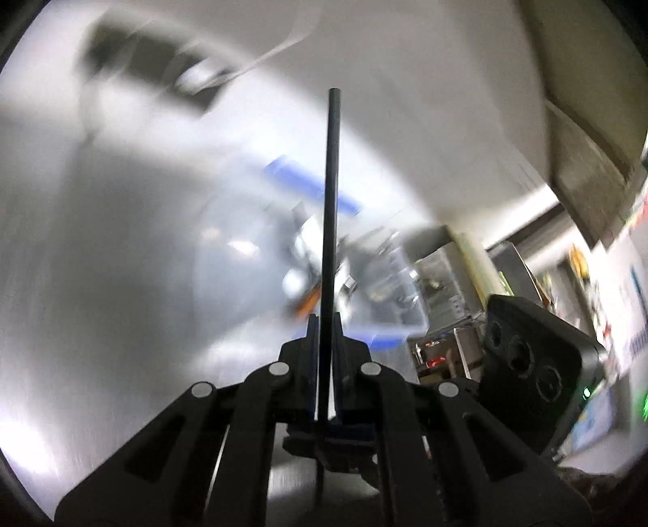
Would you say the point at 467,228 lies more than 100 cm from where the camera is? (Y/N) N
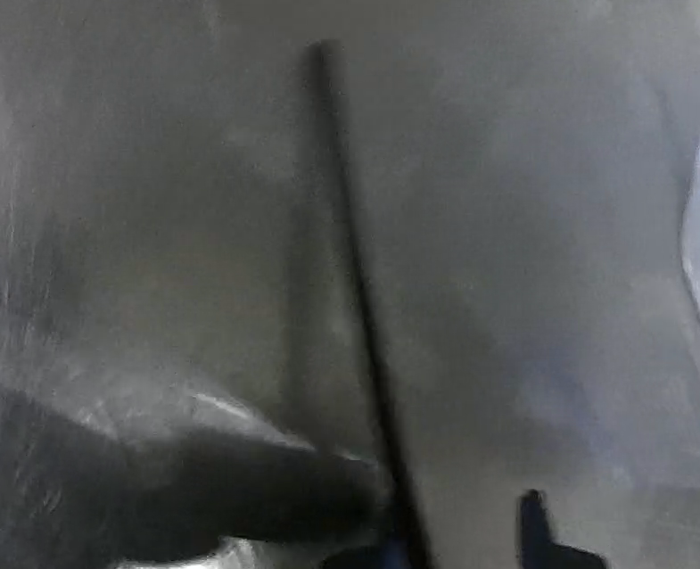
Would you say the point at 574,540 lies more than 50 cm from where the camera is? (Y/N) N
